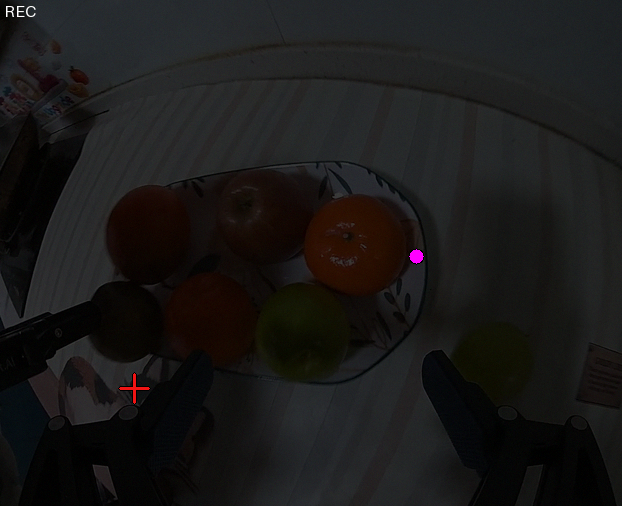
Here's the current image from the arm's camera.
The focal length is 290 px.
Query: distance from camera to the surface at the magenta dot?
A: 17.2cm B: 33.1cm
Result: A: 17.2cm
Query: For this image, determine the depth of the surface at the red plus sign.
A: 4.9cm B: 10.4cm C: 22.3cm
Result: C: 22.3cm
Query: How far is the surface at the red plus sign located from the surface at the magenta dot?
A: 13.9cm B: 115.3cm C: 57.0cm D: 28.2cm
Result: D: 28.2cm
